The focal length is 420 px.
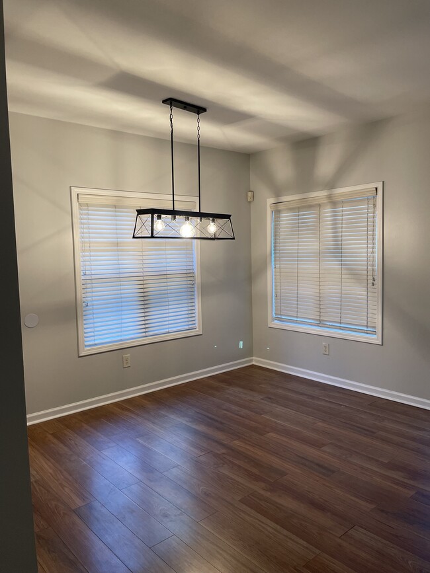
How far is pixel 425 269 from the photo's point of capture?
148 inches

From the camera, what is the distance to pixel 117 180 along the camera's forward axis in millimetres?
4129

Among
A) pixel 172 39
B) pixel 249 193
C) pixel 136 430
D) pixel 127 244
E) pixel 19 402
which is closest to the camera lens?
pixel 19 402

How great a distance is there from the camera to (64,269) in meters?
3.82

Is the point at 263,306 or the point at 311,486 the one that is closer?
the point at 311,486

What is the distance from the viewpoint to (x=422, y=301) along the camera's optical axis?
3.78 m

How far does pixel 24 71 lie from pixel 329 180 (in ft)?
9.75

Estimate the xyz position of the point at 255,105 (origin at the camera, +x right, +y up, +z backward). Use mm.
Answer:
(329, 1464, -3428)

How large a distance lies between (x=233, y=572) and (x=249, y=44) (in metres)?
2.72

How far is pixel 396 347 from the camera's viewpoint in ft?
13.0

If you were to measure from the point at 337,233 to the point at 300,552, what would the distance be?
3.13 metres

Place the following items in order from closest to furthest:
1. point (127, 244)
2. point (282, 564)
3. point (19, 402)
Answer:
point (19, 402), point (282, 564), point (127, 244)

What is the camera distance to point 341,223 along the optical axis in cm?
438

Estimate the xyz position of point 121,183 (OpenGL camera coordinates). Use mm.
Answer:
(-916, 1010, -4156)

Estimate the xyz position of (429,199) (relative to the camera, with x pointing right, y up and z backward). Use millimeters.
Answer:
(1865, 759, -3688)

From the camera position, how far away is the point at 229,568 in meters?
1.95

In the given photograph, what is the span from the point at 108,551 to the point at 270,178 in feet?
13.4

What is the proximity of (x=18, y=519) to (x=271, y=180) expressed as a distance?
4.42 m

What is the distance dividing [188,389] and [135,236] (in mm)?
1711

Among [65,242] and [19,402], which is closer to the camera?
[19,402]

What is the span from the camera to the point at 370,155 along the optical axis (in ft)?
13.4

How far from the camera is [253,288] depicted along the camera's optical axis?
5.38 meters

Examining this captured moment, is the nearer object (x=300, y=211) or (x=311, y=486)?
(x=311, y=486)
